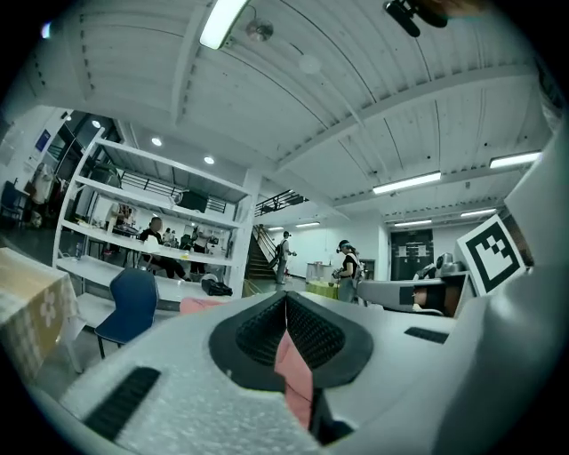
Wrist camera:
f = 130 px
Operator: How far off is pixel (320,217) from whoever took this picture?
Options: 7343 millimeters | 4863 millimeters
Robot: 4863 millimeters
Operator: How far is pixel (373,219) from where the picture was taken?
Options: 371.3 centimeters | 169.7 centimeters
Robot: 371.3 centimeters
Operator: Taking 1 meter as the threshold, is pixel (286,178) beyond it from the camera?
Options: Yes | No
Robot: Yes
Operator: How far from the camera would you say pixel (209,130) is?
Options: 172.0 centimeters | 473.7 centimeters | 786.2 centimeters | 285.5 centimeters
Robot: 172.0 centimeters
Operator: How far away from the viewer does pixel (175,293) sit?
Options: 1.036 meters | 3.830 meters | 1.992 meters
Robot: 1.036 meters
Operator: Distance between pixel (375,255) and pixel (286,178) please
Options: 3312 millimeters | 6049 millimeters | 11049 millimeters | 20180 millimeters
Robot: 3312 millimeters
